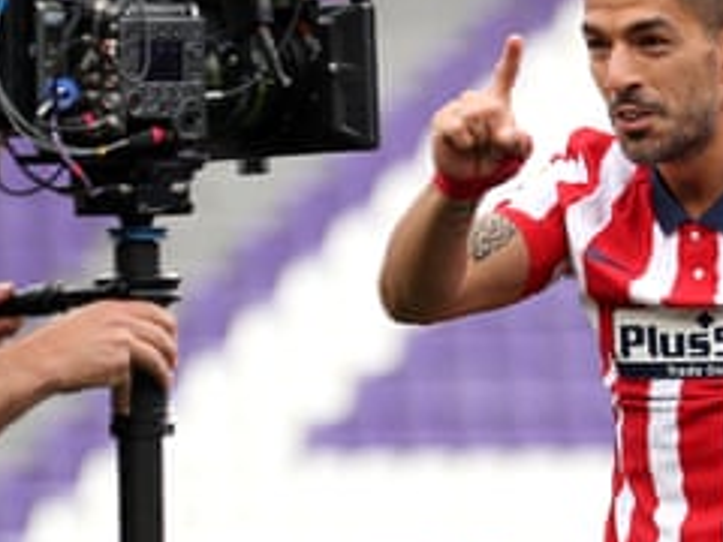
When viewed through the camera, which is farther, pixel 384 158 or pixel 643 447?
pixel 384 158

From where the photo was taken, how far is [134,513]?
32.5 ft

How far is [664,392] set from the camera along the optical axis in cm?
1018

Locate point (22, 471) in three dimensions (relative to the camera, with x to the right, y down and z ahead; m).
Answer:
(-1.32, 0.78, 27.16)

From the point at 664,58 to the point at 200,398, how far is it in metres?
17.1

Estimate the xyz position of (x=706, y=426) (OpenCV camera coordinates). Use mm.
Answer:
(502, 226, 10104)

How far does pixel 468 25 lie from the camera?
1197 inches

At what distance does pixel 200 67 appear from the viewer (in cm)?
994

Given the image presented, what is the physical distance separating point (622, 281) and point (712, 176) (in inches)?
8.2

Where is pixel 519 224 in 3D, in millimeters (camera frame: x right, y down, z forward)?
(238, -70, 10476)

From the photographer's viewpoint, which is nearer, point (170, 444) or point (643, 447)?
point (643, 447)

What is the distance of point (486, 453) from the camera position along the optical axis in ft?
86.2

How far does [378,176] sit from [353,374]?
1806 millimetres

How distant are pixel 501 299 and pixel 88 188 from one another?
780 mm

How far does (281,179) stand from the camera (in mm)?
29470

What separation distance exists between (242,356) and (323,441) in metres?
0.90

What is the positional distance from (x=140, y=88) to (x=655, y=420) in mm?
965

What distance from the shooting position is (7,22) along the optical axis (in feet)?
32.3

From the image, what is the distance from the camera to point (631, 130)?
9980 millimetres

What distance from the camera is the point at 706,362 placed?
10.1 m
